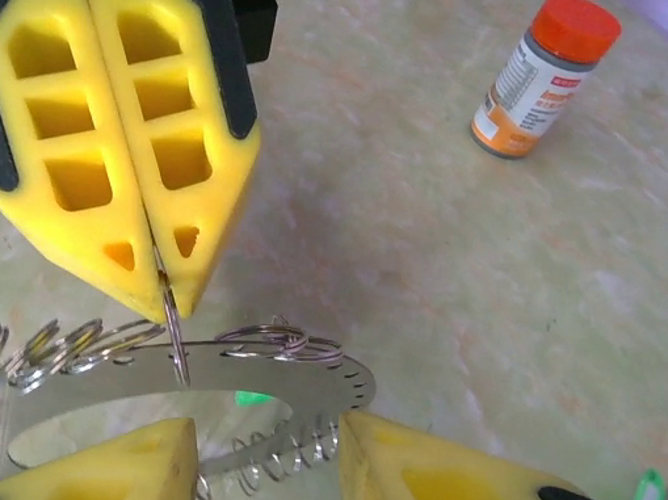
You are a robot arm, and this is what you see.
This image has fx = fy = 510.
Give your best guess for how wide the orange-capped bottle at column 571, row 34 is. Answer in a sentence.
The orange-capped bottle at column 571, row 34 measures 2.0 in across.
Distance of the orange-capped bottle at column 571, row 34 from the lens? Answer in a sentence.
The depth at the orange-capped bottle at column 571, row 34 is 12.7 in.
